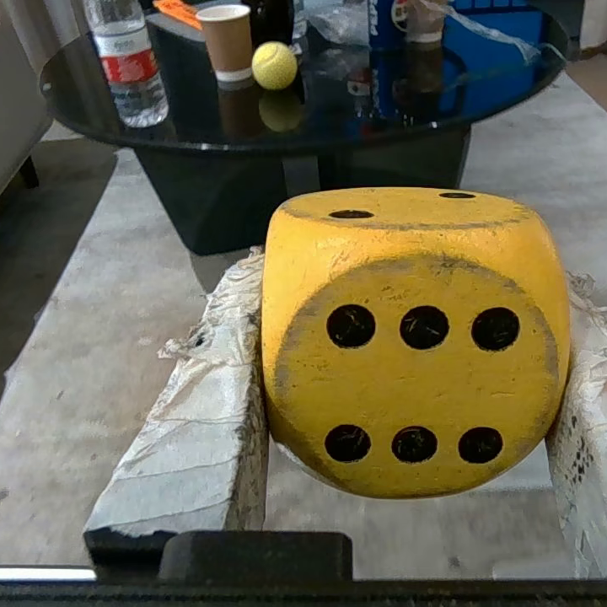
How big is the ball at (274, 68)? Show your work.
Real span ≈ 6.6 cm
Endpoints: (274, 41), (274, 90)
Apparent span = 90 - 41 = 49 px
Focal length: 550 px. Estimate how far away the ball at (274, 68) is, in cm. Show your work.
Depth = focal length × real span / apparent span = 550 × 6.6 / 49 = 74.1 cm
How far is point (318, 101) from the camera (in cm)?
77.9
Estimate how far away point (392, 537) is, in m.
0.744
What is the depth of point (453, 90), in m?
0.787
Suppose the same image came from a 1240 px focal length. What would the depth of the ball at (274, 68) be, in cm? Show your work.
Depth = focal length × real span / apparent span = 1240 × 6.6 / 49 = 167.0 cm
